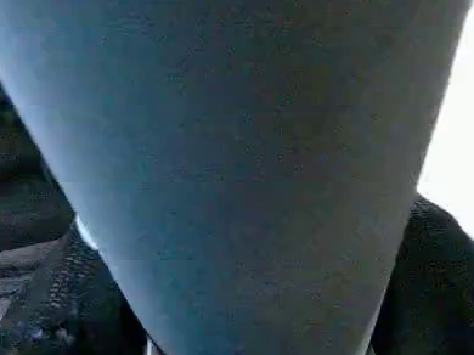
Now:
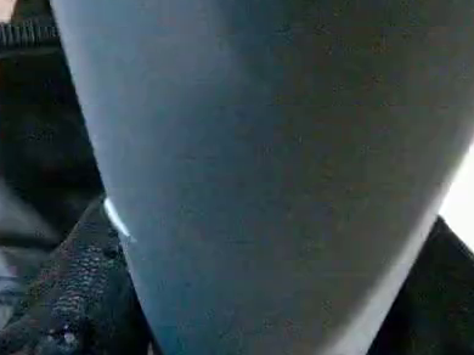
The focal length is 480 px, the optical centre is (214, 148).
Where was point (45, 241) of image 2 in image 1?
[2, 243]
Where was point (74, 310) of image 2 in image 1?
on the gripper
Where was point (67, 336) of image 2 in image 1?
on the gripper
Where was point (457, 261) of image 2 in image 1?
on the gripper
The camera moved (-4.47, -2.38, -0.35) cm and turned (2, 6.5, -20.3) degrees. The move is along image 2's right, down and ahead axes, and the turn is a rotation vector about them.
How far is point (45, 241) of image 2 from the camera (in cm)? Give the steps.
Match in image 1: (2, 243)
Lens distortion: small
With the camera's turn undone = (2, 243) rotated by (-2, -6.5, 20.3) degrees = (-92, 172)
Disparity in x = -92 - 45 = -137 px
Pixels from centre = -92 - 214 = -306 px
Depth = (focal length · move right - pixels from centre · move ahead) / disparity = (480 · (-4.47) - (-306) · (-0.35)) / (-137) = (-2145.6 - 107.1) / (-137) = -2252.7 / (-137) = 16.4 cm
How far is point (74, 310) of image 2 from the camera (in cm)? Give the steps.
Match in image 1: it moves with the camera, so can't triangulate
Depth ≈ 6.4 cm
